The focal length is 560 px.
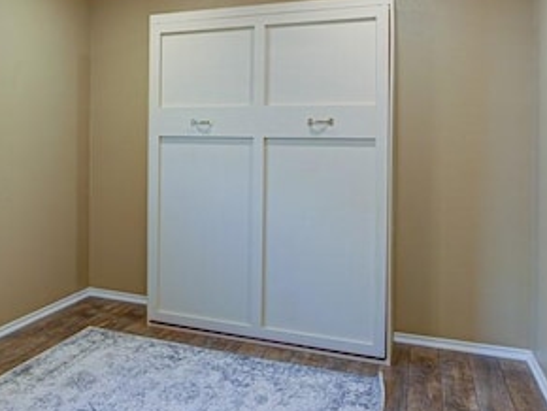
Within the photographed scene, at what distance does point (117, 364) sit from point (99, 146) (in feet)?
6.03

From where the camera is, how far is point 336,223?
11.4 ft

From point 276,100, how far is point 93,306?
208 cm

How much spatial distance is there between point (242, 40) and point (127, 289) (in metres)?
2.13

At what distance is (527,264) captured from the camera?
3654 mm

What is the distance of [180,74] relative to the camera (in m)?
3.62

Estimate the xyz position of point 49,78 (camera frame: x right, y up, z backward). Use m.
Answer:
(-1.59, 0.90, -3.72)

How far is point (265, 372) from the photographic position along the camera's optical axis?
3.22 m

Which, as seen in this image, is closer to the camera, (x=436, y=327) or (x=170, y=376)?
(x=170, y=376)

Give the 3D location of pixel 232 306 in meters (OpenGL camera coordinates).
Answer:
(-0.29, -0.63, -3.71)

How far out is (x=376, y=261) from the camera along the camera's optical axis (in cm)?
343

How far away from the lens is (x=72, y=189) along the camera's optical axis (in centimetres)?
411

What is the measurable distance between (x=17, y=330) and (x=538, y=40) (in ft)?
11.6

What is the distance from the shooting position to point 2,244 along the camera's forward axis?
338cm

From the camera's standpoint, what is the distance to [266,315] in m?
3.65

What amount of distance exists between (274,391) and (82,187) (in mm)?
2203

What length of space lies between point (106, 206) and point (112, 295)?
697mm

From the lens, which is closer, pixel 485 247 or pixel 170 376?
pixel 170 376

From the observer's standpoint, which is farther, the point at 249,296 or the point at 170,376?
the point at 249,296

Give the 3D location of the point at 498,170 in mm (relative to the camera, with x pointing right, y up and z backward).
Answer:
(1274, 230, -3603)

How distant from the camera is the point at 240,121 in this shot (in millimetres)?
3528
